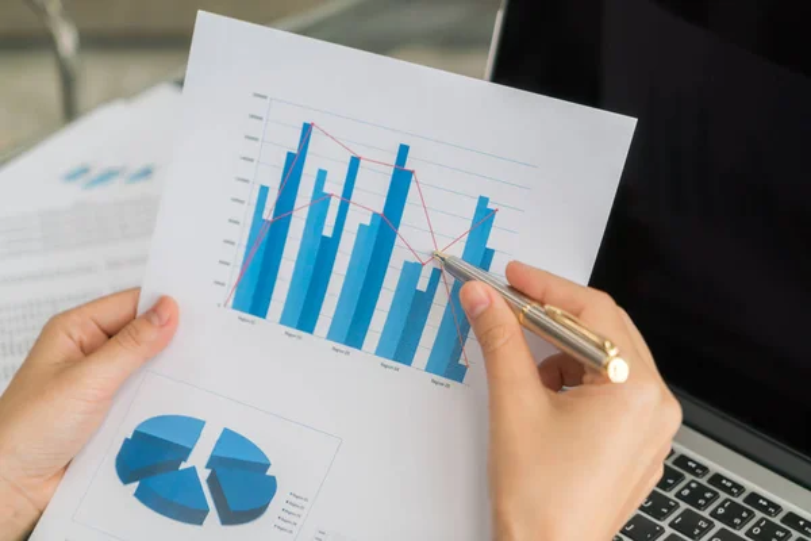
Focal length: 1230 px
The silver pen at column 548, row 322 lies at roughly twenty-three inches from the camera.
